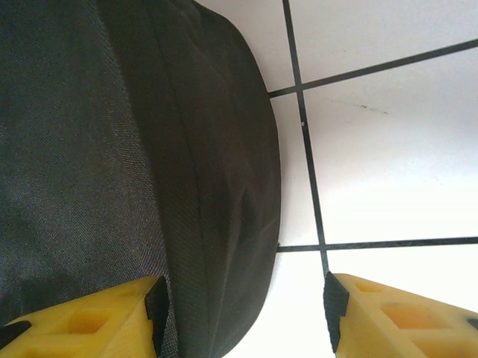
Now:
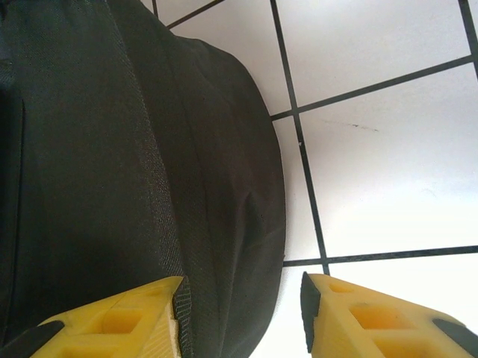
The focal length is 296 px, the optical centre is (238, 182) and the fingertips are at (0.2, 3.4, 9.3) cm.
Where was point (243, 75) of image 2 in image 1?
[239, 43]
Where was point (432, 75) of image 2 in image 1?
[450, 55]
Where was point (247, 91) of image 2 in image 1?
[244, 63]
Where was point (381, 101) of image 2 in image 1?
[393, 81]
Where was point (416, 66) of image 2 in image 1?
[434, 44]
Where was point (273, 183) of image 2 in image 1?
[270, 170]
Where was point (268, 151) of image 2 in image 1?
[265, 133]
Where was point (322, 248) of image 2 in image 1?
[321, 235]
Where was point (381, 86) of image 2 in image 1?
[394, 64]
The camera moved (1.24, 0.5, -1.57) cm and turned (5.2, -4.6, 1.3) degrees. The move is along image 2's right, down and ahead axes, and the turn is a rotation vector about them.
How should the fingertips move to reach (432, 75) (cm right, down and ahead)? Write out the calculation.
Match in image 1: (450, 55)
Lens distortion: small
Corrected for the turn = (450, 55) rotated by (-5.2, 4.6, -1.3) degrees = (477, 74)
Parallax in x = 477 - 432 = 45 px
Pixels from centre = 477 - 238 = 239 px
Depth = (focal length * move right - pixels from centre * move ahead) / parallax = (296 * 1.24 - 239 * (-1.57)) / 45 = (367.04 - (-375.23)) / 45 = 742.27 / 45 = 16.5 cm
Right of the camera = (x - centre x) * depth / focal length = (432 - 238) * 16.5 / 296 = 10.8 cm
Down from the camera = (y - centre y) * depth / focal length = (75 - 182) * 16.5 / 296 = -6.0 cm
From the fingertips = (right, down, depth) - fingertips = (10.8, -6.0, 16.5) - (0.2, 3.4, 9.3) = (10.6, -9.4, 7.2) cm
If I closed now, would that point be between the fingertips? no
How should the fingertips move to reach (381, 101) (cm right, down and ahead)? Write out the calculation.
Match in image 1: (393, 81)
Lens distortion: small
Corrected for the turn = (393, 81) rotated by (-5.2, 4.6, -1.3) degrees = (418, 103)
Parallax in x = 418 - 381 = 37 px
Pixels from centre = 418 - 238 = 180 px
Depth = (focal length * move right - pixels from centre * move ahead) / parallax = (296 * 1.24 - 180 * (-1.57)) / 37 = (367.04 - (-282.6)) / 37 = 649.64 / 37 = 17.6 cm
Right of the camera = (x - centre x) * depth / focal length = (381 - 238) * 17.6 / 296 = 8.5 cm
Down from the camera = (y - centre y) * depth / focal length = (101 - 182) * 17.6 / 296 = -4.8 cm
From the fingertips = (right, down, depth) - fingertips = (8.5, -4.8, 17.6) - (0.2, 3.4, 9.3) = (8.3, -8.2, 8.3) cm
If I closed now, would that point be between the fingertips? no
